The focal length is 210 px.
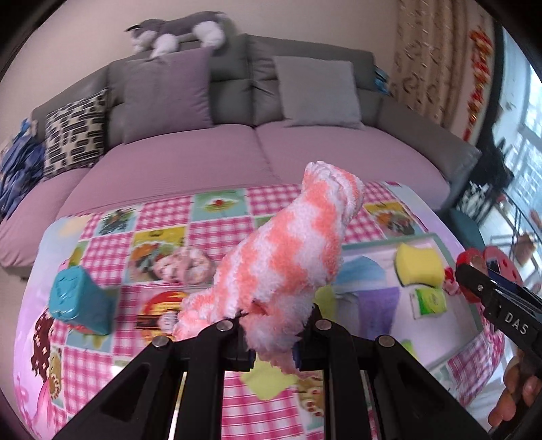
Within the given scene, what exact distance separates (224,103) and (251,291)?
3.146 ft

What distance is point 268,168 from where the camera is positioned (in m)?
0.589

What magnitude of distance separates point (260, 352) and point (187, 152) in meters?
0.672

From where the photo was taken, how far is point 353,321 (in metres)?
0.230

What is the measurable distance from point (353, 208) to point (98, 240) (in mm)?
474

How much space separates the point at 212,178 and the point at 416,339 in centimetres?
55.2

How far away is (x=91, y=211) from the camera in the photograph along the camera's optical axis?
410 mm

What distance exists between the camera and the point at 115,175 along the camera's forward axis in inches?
20.88

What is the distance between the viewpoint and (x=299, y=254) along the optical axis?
0.079 m

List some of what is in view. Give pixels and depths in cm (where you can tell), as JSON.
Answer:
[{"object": "checked tablecloth", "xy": [220, 234], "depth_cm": 36.6}, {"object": "yellow cloth", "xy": [268, 379], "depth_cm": 20.5}, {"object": "teal box", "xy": [78, 301]}, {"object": "pink scrunchie", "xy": [183, 267], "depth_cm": 27.6}, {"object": "fluffy orange-and-white sock", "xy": [291, 261], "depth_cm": 7.9}, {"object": "purple sofa", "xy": [203, 159], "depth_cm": 57.9}]

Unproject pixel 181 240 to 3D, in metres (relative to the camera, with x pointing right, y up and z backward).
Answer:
(-0.160, -0.013, -0.352)

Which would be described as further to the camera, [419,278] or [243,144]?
[243,144]

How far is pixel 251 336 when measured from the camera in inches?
3.00

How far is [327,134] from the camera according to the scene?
2.432ft

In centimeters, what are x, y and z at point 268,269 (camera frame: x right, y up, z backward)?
(0.0, -1.4, -8.0)

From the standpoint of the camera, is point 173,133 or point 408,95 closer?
point 173,133

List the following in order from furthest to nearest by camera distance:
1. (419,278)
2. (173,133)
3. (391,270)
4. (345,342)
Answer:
(173,133) > (391,270) > (419,278) > (345,342)

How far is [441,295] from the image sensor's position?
9.56 inches
